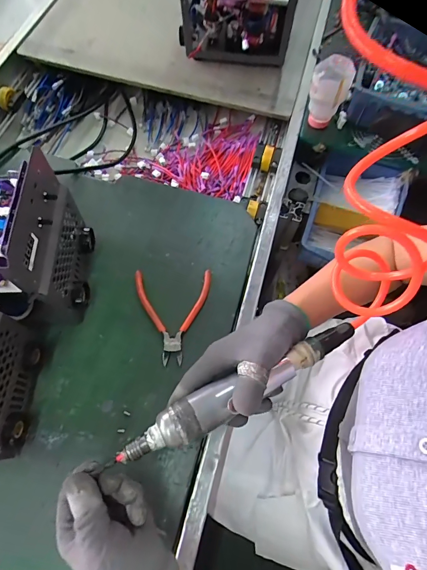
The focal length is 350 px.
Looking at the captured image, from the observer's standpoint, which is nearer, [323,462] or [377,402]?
[377,402]

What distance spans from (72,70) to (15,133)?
180 millimetres

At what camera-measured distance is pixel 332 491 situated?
0.438m

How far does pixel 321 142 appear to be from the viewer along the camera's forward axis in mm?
651

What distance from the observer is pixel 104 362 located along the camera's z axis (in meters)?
0.476

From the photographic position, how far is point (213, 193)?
0.660 meters

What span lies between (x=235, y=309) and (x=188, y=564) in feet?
1.028

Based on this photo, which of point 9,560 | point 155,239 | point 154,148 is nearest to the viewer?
point 9,560

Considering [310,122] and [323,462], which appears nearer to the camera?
[323,462]

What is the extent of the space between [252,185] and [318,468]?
49.5cm

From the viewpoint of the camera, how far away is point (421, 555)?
22.9 centimetres

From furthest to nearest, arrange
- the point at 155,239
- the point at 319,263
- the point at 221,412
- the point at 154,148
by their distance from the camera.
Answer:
the point at 154,148 → the point at 319,263 → the point at 155,239 → the point at 221,412

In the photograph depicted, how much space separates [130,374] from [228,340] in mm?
173

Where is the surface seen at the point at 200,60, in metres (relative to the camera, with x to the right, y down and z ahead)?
(-0.029, -0.479, 0.738)

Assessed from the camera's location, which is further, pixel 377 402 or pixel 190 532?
pixel 190 532

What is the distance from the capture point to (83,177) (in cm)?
60.6

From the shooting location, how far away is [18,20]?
1108 mm

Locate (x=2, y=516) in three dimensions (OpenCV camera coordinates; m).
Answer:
(-0.247, 0.271, 0.405)

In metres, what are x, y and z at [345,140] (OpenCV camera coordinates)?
(0.259, -0.282, 0.676)

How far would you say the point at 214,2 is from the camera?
2.060 ft

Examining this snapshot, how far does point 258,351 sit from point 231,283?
211 millimetres

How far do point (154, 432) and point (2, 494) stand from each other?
0.240m

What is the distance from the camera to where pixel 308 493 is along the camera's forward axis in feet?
1.503
